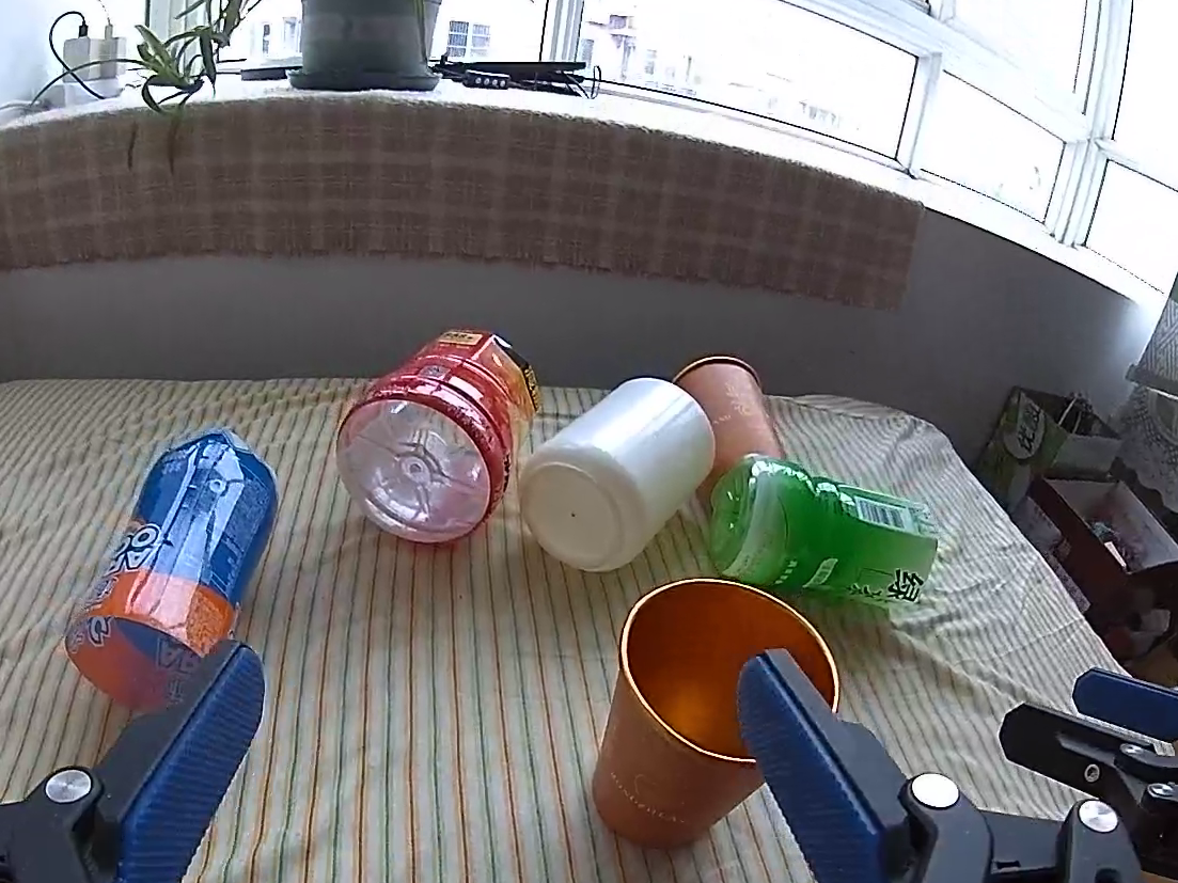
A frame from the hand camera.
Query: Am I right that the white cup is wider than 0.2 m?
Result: no
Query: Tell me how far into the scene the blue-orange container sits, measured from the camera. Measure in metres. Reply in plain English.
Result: The range from the camera to the blue-orange container is 0.225 m.
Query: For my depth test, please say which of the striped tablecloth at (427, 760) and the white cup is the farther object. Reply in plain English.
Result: From the camera's viewpoint, the farther of the striped tablecloth and the white cup is the white cup.
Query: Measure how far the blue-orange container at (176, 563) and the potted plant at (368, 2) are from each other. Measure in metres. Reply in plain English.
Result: Taking depth into account, the blue-orange container and the potted plant are 0.503 m apart.
